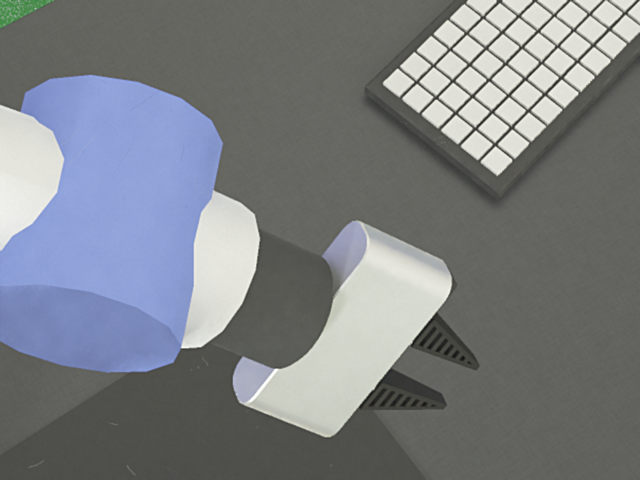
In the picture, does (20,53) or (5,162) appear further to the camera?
(20,53)

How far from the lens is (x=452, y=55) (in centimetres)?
155.9

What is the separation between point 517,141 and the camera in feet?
5.021

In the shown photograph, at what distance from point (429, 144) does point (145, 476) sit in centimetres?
32.5

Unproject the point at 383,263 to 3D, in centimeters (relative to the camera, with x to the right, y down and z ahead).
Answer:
(3.3, 1.2, 108.9)

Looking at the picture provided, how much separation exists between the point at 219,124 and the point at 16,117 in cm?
54.0

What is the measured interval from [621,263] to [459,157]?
0.458 ft

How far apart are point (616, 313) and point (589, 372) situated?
50 mm

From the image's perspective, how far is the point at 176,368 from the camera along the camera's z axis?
4.804 feet

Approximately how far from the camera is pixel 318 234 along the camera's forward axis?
1.513 metres

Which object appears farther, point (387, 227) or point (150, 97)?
point (387, 227)

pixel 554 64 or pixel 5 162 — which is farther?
pixel 554 64

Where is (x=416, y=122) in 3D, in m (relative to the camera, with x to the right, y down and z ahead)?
(0.071, -0.086, 1.538)

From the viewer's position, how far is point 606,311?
149.4 centimetres

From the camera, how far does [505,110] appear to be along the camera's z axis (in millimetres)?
1541

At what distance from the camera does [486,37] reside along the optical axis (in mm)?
1566

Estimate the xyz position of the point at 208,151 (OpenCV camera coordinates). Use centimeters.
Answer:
(-5.5, -4.4, 104.5)

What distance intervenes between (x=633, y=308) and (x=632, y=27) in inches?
8.76

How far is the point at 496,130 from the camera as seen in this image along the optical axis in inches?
60.38

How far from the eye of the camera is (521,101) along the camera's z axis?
1544 millimetres
